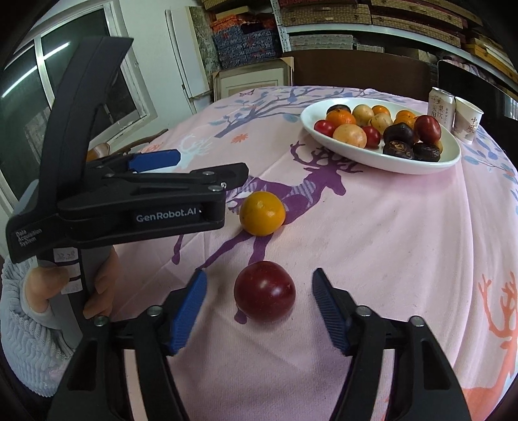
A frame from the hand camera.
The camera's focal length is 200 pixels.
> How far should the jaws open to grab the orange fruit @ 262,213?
3.7 centimetres
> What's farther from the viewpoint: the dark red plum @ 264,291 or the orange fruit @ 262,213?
The orange fruit
